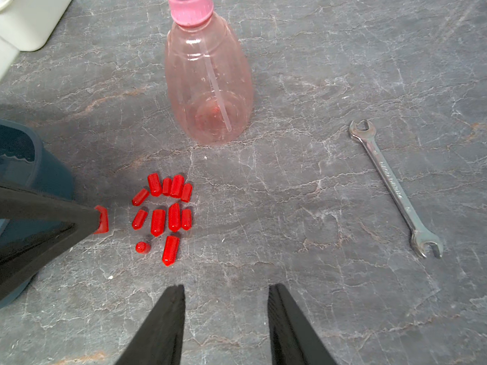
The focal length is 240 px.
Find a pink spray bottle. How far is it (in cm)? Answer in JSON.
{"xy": [205, 61], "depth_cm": 19.0}
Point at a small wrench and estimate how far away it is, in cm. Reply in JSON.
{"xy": [424, 239], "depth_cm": 20.5}
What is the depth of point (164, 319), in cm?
7.4
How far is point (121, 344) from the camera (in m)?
0.200
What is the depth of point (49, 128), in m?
0.308
